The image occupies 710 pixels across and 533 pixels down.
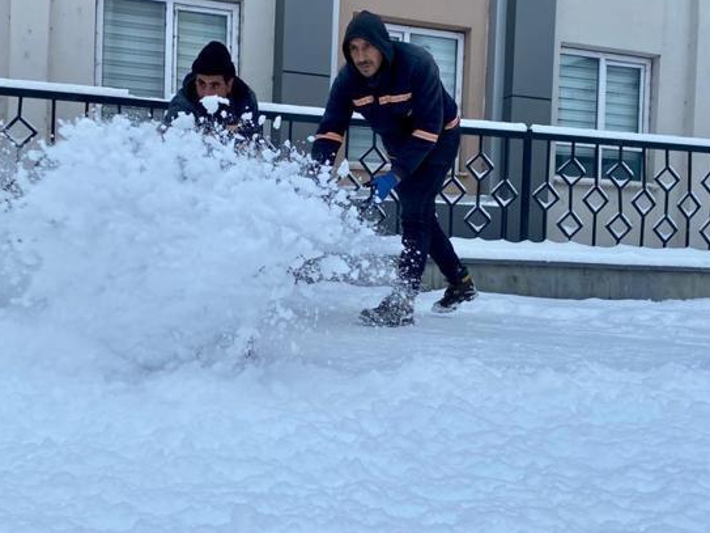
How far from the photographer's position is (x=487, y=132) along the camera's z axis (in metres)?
6.61

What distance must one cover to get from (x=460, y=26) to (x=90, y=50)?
3.83 metres

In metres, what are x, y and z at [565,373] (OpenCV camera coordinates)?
(0.69, 0.35, 2.79)

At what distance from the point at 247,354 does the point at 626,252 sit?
4865mm

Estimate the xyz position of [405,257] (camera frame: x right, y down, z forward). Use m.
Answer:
(0.24, -0.04, 4.08)

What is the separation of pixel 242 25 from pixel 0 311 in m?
5.60

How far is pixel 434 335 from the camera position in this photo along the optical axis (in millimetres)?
3722

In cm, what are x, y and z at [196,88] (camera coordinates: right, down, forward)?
(-79, -88, 416)

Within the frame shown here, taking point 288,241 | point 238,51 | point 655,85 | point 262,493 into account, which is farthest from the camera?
point 655,85

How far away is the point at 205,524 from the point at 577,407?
1.26m

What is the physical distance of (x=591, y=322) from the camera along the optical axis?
4903mm

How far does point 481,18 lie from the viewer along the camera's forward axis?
905cm

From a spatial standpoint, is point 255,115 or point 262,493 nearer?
point 262,493

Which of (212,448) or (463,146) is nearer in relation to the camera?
(212,448)

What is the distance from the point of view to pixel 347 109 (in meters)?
4.12

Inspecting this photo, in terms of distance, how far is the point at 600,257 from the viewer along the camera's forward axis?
6.48 metres

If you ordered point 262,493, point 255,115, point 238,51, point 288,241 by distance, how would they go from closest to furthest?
1. point 262,493
2. point 288,241
3. point 255,115
4. point 238,51

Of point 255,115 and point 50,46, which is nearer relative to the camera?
point 255,115

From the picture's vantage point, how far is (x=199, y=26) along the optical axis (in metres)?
8.19

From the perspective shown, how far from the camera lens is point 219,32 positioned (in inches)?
325

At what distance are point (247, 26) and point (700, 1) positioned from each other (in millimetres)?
5423

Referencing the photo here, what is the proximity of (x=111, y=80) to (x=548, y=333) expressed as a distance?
533 centimetres

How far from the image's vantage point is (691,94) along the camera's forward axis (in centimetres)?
1003
